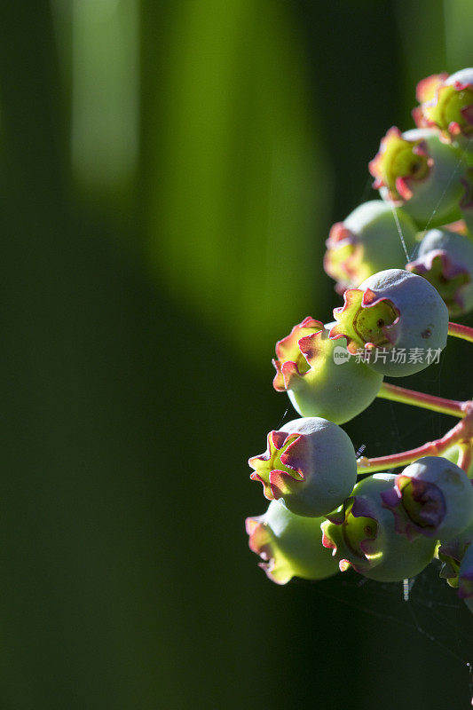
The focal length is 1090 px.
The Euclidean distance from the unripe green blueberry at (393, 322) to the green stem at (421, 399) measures 15 mm.
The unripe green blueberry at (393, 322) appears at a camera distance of 100 mm.
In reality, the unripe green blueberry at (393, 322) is 10 mm wide.
